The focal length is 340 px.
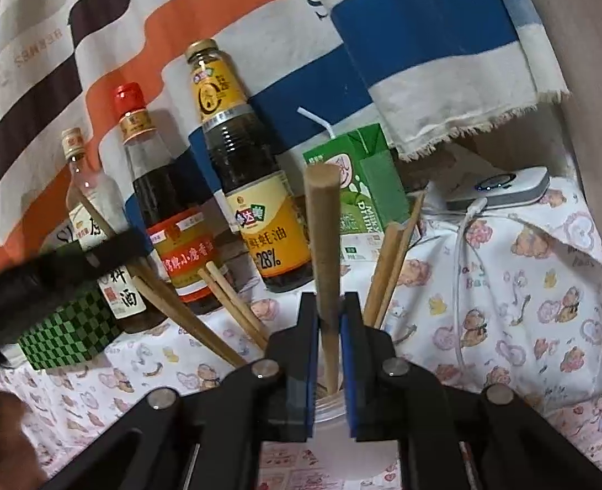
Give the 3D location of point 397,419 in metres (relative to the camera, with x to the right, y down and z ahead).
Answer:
(0.021, 0.040, 0.067)

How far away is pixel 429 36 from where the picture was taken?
0.17m

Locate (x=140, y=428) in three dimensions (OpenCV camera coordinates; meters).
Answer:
(-0.035, 0.040, 0.059)

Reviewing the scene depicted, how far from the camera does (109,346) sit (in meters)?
0.34

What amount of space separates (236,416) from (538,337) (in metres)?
0.31

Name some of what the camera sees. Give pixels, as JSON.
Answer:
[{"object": "thicker wooden stick", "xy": [325, 228]}]

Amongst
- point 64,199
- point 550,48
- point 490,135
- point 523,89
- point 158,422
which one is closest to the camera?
point 158,422

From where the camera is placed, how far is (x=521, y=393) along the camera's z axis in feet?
0.82

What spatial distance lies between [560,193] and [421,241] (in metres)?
0.13

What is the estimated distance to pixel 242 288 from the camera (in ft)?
1.18

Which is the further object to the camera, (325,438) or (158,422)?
(325,438)

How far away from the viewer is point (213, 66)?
0.868ft

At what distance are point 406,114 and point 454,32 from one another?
79mm

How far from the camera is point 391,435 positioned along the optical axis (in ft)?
0.22

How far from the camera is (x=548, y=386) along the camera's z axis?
26.7 centimetres

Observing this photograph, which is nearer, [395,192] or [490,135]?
[395,192]

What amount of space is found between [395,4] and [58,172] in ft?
1.54

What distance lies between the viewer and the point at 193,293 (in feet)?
1.08
